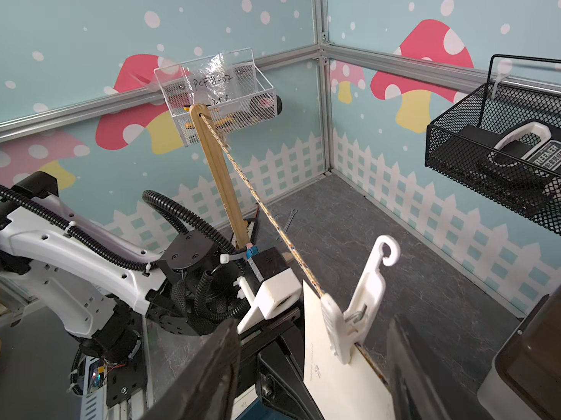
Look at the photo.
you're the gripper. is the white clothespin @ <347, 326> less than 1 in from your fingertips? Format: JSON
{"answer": false}

